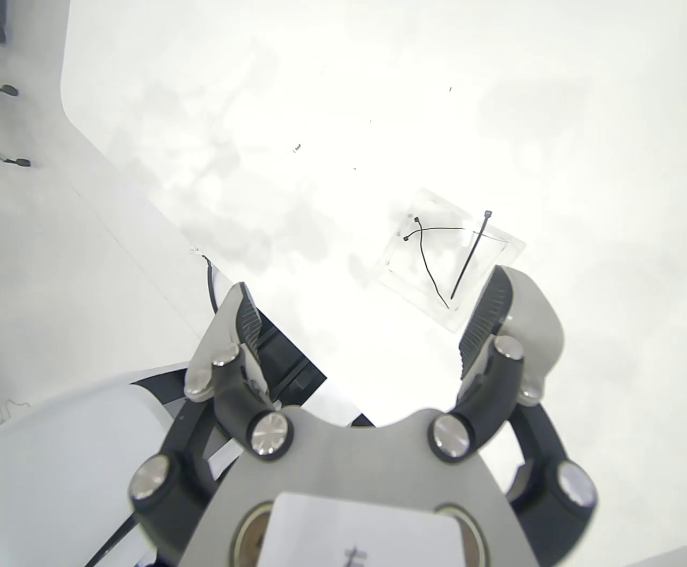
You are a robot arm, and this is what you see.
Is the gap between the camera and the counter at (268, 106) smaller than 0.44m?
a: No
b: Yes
b
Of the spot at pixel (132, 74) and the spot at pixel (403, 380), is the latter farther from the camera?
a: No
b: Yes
a
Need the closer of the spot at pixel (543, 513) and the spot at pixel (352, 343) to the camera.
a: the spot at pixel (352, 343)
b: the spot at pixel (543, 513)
b
